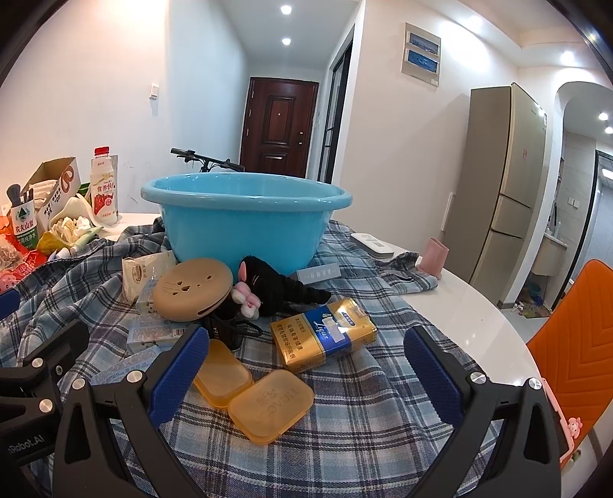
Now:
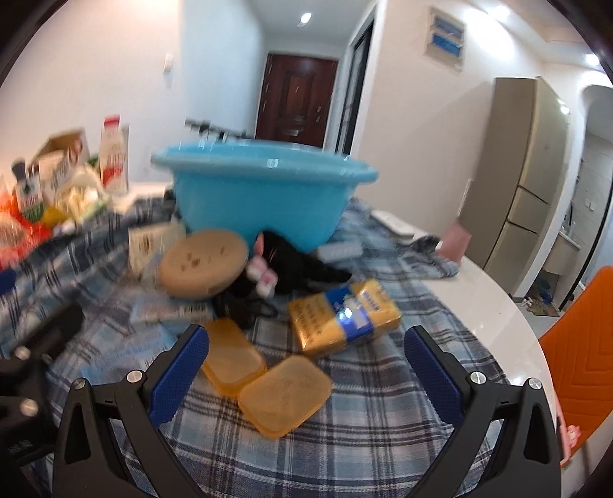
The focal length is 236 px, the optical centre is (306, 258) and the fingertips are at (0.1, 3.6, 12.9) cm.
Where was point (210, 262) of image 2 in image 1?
[198, 288]
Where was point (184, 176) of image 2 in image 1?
[171, 208]
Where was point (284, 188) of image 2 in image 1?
[264, 217]
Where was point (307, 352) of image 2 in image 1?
[289, 366]
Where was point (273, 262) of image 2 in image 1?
[256, 287]
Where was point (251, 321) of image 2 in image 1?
[238, 342]
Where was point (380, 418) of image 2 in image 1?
[362, 424]
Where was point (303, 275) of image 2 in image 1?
[284, 298]
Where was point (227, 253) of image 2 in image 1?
[213, 280]
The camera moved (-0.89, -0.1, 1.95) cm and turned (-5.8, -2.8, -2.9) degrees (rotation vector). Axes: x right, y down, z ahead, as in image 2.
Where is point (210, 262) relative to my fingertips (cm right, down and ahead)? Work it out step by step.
Same point in image 1: (198, 288)
Lens distortion: small
Without the rotation = (198, 288) rotated by (5.8, 2.8, 2.9) degrees = (212, 259)
Parallax in y = 259 - 262 = -3 px, too small to triangulate
Depth by eye ≈ 17.4 cm
Right of the camera ≈ -7.5 cm
Down from the camera ≈ 0.4 cm
Offset = (right, down, depth) - fingertips = (-7.5, 0.4, 17.4) - (0.1, 3.6, 12.9) = (-7.6, -3.2, 4.5) cm
Between the fingers? no
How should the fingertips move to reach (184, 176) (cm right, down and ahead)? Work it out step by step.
Same point in image 1: (171, 208)
Lens distortion: too large to triangulate
Depth by eye ≈ 20.0 cm
Right of the camera ≈ -12.1 cm
Down from the camera ≈ -8.1 cm
Offset = (right, down, depth) - fingertips = (-12.1, -8.1, 20.0) - (0.1, 3.6, 12.9) = (-12.2, -11.7, 7.1) cm
Between the fingers? no
